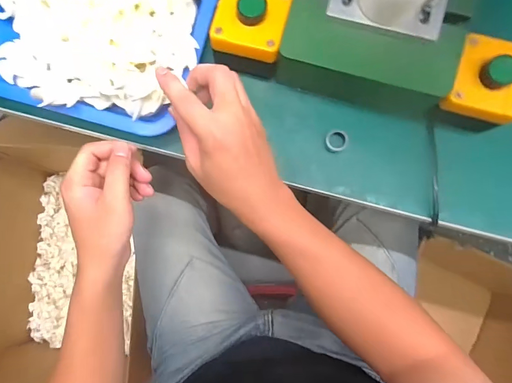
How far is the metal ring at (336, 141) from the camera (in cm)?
37.4
